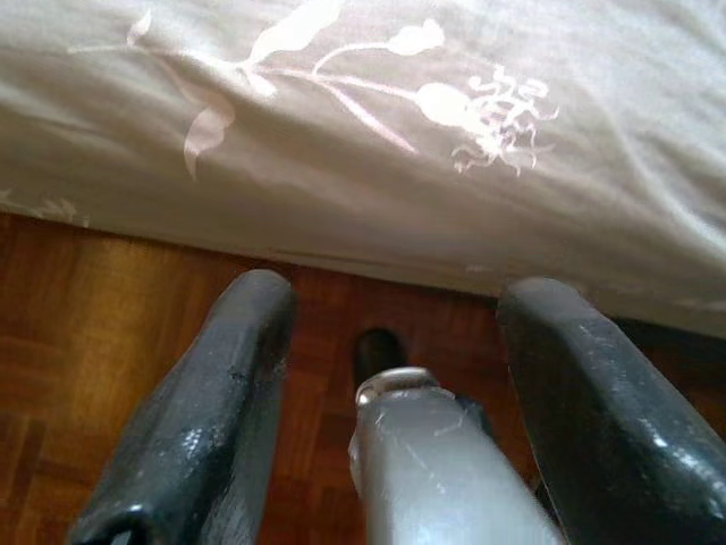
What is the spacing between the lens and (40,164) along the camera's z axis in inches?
11.60

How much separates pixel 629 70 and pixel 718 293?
0.465 ft

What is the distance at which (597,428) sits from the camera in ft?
0.208

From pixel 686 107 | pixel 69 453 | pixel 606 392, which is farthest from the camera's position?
pixel 69 453

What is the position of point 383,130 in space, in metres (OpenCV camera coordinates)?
(0.012, -0.076, 0.246)

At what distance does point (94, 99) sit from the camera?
25.7cm

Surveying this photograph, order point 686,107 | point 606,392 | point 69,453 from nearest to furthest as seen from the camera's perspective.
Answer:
point 606,392 < point 686,107 < point 69,453

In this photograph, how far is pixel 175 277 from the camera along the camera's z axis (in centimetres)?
68.5

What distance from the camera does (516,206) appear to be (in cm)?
25.3

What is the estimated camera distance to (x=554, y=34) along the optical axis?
0.247 meters

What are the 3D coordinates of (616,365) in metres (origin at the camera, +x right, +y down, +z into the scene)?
(0.037, 0.014, 0.065)

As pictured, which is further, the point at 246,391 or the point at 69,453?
the point at 69,453

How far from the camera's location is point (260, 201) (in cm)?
28.0

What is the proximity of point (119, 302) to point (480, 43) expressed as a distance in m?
0.632

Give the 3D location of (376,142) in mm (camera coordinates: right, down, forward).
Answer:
(8, -69, 248)

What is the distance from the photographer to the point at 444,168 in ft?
0.816

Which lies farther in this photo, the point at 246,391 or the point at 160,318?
the point at 160,318

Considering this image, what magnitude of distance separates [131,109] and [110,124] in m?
0.017

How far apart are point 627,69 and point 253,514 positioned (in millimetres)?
279

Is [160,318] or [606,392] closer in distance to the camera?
[606,392]

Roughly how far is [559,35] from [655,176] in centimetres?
9.2

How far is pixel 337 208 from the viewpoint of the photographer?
0.892 feet
